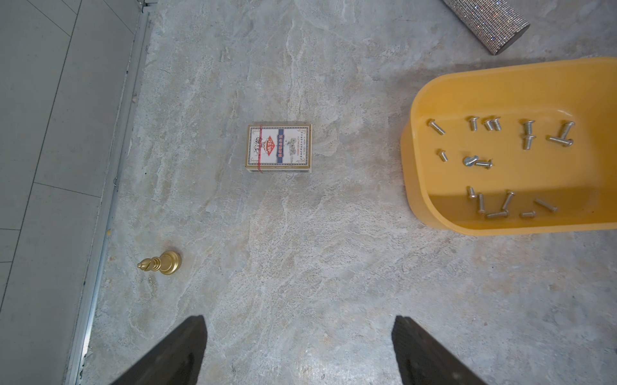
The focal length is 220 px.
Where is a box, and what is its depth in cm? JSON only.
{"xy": [277, 145], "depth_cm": 28.3}
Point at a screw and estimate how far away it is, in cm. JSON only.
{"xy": [540, 202], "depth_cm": 25.4}
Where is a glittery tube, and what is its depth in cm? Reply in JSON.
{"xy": [493, 20], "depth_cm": 27.1}
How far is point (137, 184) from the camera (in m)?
0.312
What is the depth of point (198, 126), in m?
0.319
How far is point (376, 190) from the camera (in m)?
0.280
